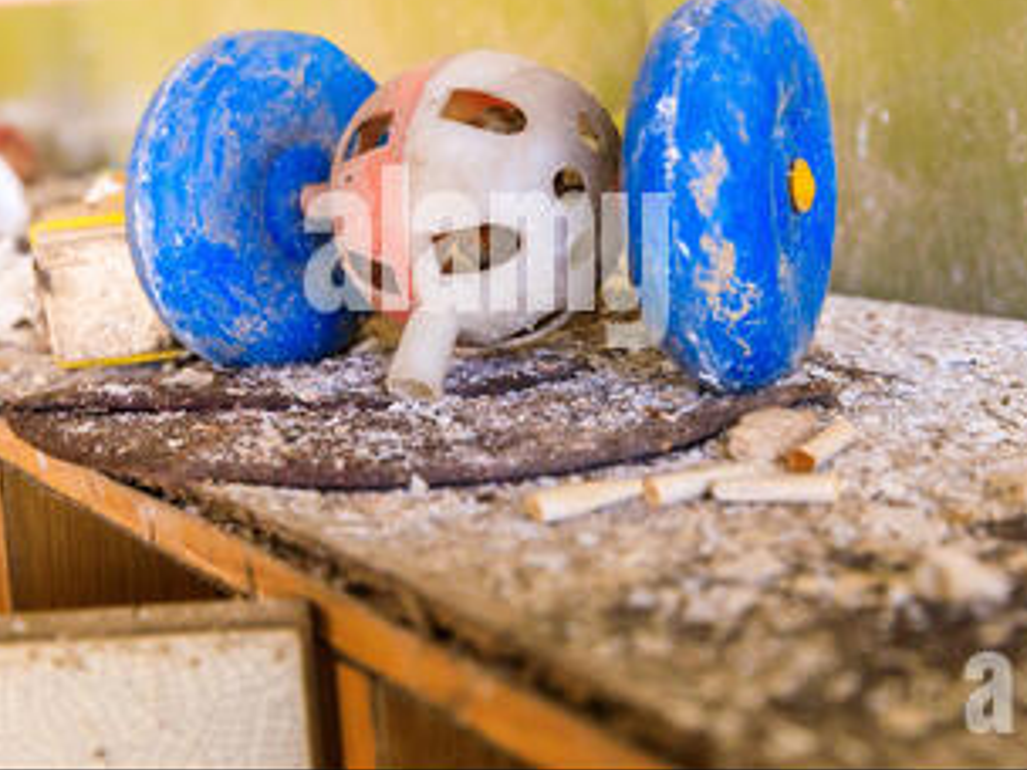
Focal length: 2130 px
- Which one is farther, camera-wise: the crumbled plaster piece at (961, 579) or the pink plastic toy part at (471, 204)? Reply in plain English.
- Probably the pink plastic toy part.
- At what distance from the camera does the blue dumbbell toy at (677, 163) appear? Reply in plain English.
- Roughly 20.9 inches.
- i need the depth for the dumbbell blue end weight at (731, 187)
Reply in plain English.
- Somewhere near 21.0 inches.
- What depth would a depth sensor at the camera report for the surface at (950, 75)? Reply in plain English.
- Roughly 27.3 inches.
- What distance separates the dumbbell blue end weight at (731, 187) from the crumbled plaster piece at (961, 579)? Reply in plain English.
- Looks like 5.2 inches.
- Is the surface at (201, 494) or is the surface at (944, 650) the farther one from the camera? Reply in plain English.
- The farther one is the surface at (201, 494).
